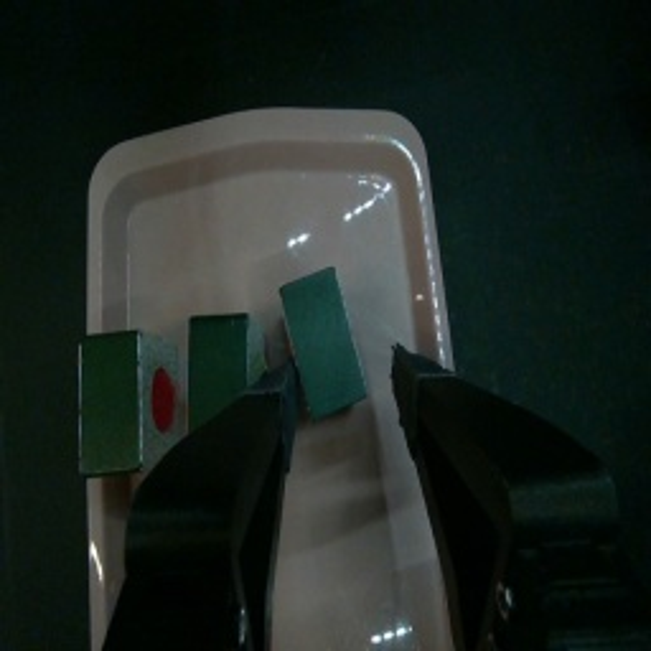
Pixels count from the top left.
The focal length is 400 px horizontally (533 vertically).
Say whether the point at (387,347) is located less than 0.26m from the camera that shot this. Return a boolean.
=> true
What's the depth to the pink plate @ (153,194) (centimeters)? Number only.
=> 16.9
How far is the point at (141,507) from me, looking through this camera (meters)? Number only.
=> 0.071
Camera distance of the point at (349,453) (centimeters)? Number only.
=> 15.8
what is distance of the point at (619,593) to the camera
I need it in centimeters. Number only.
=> 6.5
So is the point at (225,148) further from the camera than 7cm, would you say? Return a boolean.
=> true
